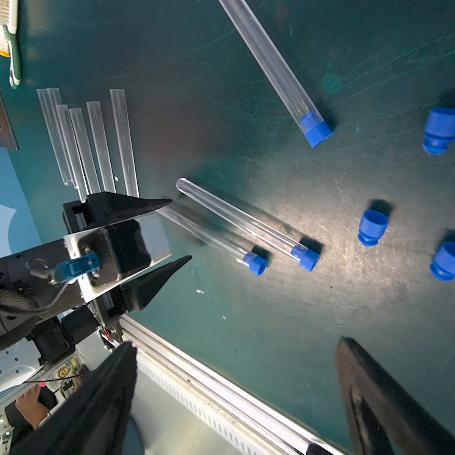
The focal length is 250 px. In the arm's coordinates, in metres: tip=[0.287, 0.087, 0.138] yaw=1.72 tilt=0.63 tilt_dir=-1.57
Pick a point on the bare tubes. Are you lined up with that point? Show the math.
Bare tubes: pixel (99, 146)
Where the gripper would land if it went straight down: (335, 229)
Error right in the picture ~ -0.327 m
Error up in the picture ~ 0.030 m
Picture right, in the arm's axes = (cos(yaw), sin(yaw)) = (cos(1.72), sin(1.72)) = (-0.149, 0.989)
Picture up, in the arm's axes = (-sin(yaw), cos(yaw)) = (-0.989, -0.149)
Move = error right * picture right + error up * picture up = -0.327 * (-0.149, 0.989) + 0.030 * (-0.989, -0.149) = (0.019, -0.328) m
Target = tip + move = (0.287, 0.087) + (0.019, -0.328) = (0.306, -0.241) m
Length of the move = sqrt(0.019**2 + (-0.328)**2) = 0.329 m
Lined up (within 0.02 m)? 0.329 >= 0.02, so no
